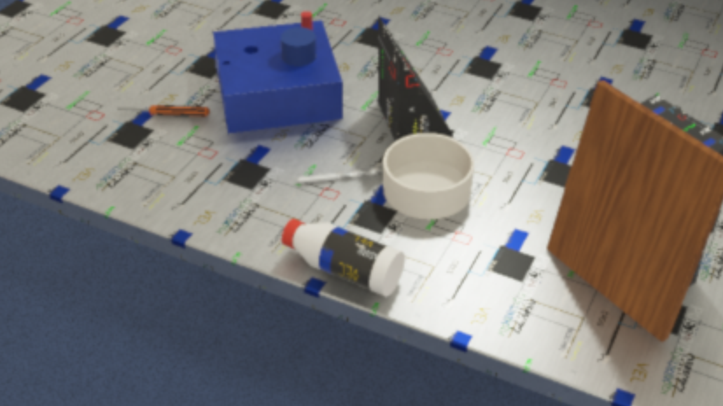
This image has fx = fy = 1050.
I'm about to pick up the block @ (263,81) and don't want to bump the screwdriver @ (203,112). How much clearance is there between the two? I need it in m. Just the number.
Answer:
0.017
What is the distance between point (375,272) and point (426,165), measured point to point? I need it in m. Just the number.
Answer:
0.221
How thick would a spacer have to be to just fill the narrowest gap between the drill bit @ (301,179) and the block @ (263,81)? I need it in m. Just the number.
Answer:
0.106
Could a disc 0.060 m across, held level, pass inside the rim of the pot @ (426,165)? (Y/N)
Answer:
Y
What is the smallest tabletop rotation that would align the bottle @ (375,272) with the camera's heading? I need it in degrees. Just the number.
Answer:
60
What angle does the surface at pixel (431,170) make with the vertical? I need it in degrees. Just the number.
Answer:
88
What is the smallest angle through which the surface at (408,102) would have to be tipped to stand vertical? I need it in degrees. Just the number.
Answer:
0
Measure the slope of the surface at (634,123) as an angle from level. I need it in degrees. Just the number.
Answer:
78
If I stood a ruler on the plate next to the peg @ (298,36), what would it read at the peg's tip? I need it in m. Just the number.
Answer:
0.030
